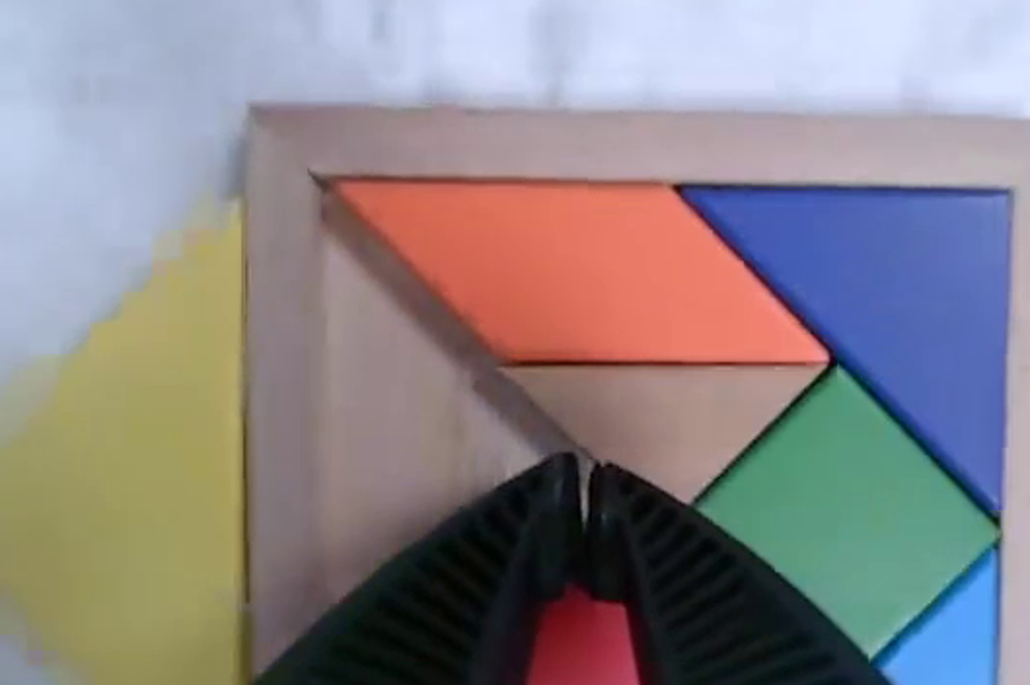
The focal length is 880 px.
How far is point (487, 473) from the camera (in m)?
0.143
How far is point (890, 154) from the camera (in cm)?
14.1
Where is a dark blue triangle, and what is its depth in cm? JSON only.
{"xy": [892, 306], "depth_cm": 13.7}
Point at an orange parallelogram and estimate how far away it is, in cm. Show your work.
Pixel: (579, 267)
Edges: (582, 183), (582, 362)
Size in the image = 362 - 183 = 179 px
Real size ≈ 2.8 cm
Distance from the camera = focal length × real size / size in the image = 880 × 2.8 / 179 = 13.8 cm
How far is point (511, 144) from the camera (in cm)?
13.7
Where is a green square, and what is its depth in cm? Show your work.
Pixel: (846, 503)
Edges: (766, 434), (935, 600)
Size in the image = √((935 - 766)² + (600 - 434)²) = 237 px
Real size ≈ 3.8 cm
Distance from the camera = focal length × real size / size in the image = 880 × 3.8 / 237 = 14.1 cm
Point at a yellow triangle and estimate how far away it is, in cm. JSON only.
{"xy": [123, 483], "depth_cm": 14.0}
